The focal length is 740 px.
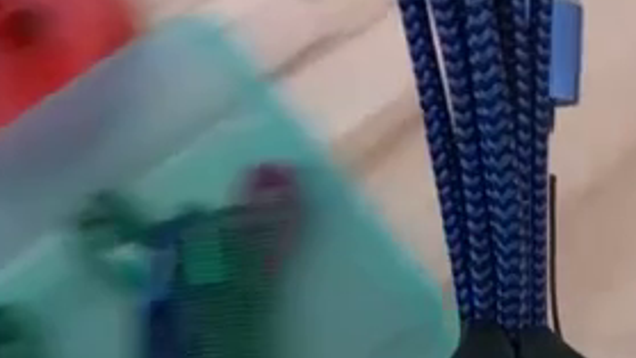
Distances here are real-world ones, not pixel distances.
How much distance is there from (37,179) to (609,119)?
264mm

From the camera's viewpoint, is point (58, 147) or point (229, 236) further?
point (58, 147)

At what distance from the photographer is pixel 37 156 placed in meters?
0.365

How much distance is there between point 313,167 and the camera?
355 mm

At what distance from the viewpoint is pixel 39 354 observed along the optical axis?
1.103 feet

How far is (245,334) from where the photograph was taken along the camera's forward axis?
30.7cm

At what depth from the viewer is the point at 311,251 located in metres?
0.335

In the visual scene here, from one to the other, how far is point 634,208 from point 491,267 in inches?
9.09

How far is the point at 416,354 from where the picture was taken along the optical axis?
303 mm

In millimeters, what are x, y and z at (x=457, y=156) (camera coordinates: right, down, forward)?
(21, -3, 109)

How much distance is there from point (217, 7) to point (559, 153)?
198mm

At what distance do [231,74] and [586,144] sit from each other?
18.1cm

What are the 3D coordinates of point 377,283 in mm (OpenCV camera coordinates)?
(26, 46, 321)

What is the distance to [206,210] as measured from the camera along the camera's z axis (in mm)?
349

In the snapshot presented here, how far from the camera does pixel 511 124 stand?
10.5 cm

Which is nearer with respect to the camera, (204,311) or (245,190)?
(204,311)

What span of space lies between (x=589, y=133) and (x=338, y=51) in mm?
132

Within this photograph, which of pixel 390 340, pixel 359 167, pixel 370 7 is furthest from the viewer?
pixel 370 7

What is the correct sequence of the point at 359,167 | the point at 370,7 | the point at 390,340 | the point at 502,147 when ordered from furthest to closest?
the point at 370,7 → the point at 359,167 → the point at 390,340 → the point at 502,147

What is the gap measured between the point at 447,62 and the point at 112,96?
297 mm

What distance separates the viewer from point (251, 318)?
314 mm

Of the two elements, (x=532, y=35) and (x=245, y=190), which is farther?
(x=245, y=190)

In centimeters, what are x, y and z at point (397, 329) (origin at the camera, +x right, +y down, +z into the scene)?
(3.4, 6.4, 30.9)
